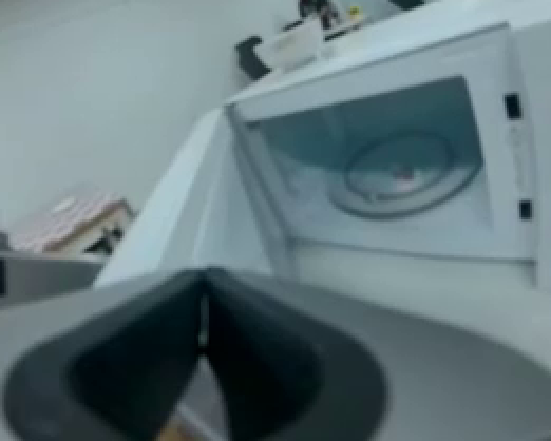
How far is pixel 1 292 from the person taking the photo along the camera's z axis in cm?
12.6

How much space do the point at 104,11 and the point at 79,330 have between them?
3.48 m

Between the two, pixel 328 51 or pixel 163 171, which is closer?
pixel 328 51

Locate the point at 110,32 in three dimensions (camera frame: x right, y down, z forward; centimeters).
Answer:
(-160.6, -180.0, 245.2)

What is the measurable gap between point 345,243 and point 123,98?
2950mm

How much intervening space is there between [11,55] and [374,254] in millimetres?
3111

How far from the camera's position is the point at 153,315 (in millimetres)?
85

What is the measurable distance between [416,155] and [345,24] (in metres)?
3.48

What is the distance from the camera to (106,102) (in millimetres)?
2568

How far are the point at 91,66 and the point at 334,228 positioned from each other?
2.98 meters

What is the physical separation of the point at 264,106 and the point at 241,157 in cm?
8.5

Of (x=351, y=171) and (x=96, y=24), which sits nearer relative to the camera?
(x=351, y=171)

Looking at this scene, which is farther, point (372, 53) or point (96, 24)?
point (96, 24)

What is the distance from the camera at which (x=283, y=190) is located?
50.1 centimetres

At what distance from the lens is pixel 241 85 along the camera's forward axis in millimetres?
3644

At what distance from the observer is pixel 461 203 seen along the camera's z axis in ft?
1.26

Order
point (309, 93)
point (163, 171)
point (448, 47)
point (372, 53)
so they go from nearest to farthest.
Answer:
point (448, 47) → point (372, 53) → point (309, 93) → point (163, 171)

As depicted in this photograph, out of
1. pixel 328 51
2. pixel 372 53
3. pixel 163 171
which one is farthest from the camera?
pixel 163 171

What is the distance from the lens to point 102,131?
259.1 cm

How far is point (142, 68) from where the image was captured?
274.8 cm

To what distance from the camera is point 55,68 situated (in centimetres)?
217.4

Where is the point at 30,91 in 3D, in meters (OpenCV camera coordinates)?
(-2.122, -1.005, 2.069)

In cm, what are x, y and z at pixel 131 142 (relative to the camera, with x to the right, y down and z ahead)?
(-138.8, -71.2, 281.1)
